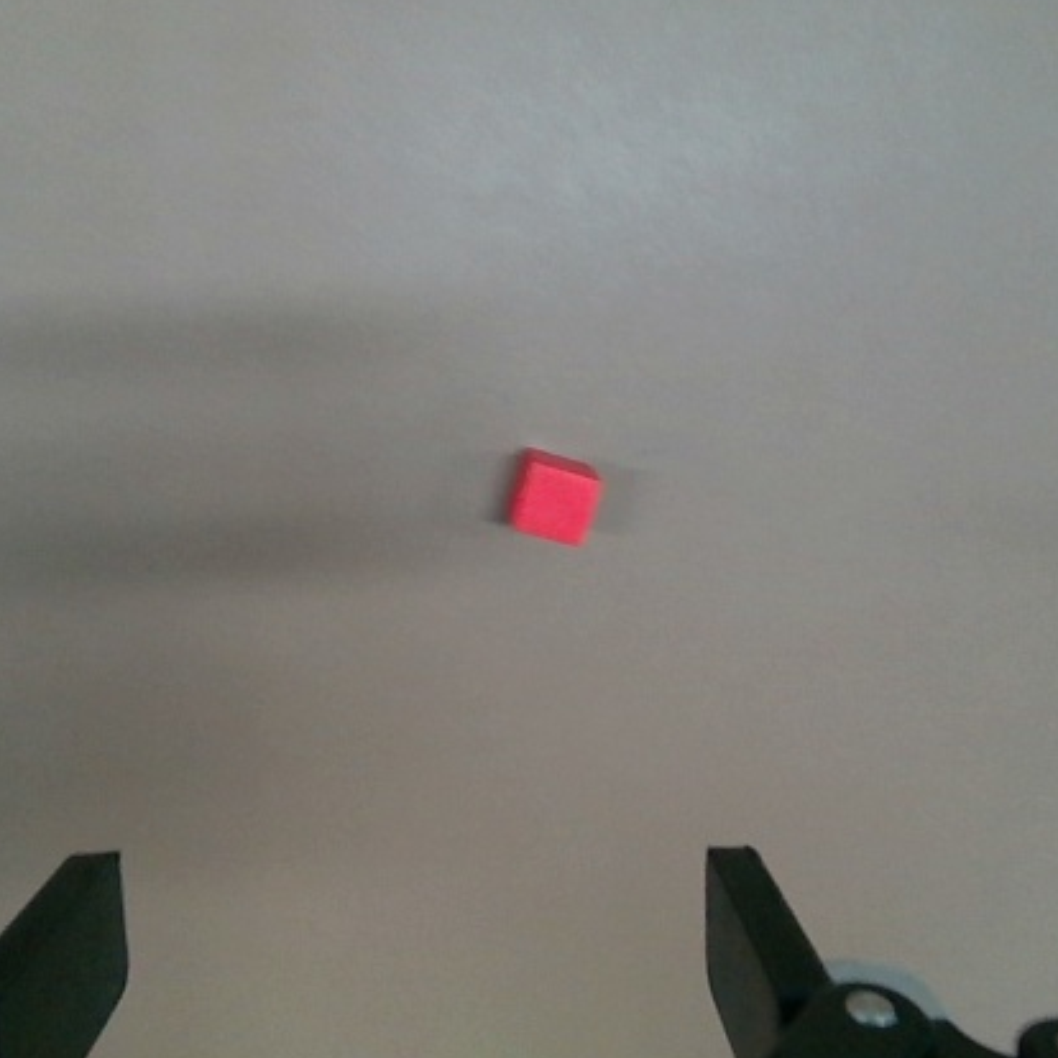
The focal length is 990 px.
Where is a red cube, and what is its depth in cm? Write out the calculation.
Position in the image: (558, 489)
Edge pixels: (543, 538), (564, 459)
Size in pixels = √((564 - 543)² + (538 - 459)²) = 82 px
Physical size ≈ 4.0 cm
Depth = focal length × physical size / size in pixels = 990 × 4.0 / 82 = 48.3 cm
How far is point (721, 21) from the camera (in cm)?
44.6
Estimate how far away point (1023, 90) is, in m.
0.46
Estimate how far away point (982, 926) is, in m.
0.59
